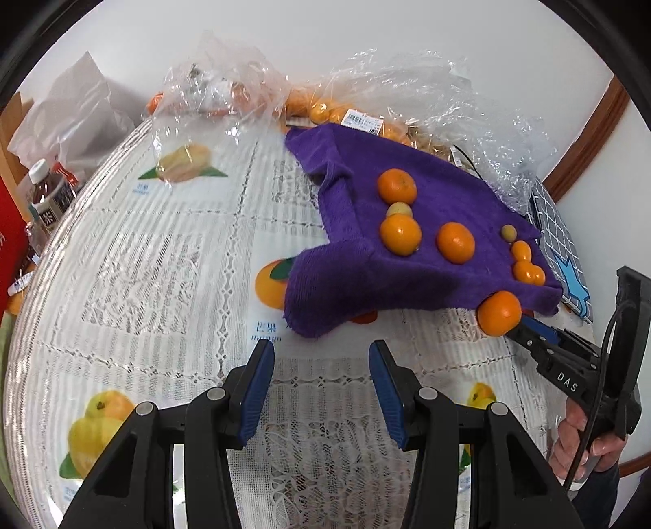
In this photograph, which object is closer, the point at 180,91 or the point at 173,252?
the point at 173,252

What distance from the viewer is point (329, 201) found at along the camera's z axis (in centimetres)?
17.2

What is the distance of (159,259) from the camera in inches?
5.57

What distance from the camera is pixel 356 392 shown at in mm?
133

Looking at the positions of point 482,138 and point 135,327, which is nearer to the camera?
point 135,327

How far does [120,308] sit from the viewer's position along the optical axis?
0.382 feet

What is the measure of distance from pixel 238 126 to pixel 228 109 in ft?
0.09

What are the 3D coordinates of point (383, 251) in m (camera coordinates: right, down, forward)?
(0.050, -0.025, 0.197)

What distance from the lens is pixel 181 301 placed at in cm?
13.2

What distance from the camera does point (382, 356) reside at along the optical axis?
99mm

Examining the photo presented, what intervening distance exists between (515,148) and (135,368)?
539 mm

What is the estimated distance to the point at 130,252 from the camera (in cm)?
13.7

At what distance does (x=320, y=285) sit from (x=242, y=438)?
87mm

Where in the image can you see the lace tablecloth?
(163,265)

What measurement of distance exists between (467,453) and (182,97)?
0.40m

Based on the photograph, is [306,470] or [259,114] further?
[259,114]

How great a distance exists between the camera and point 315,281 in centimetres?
13.3

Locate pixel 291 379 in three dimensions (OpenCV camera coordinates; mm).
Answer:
(-16, 53, 128)
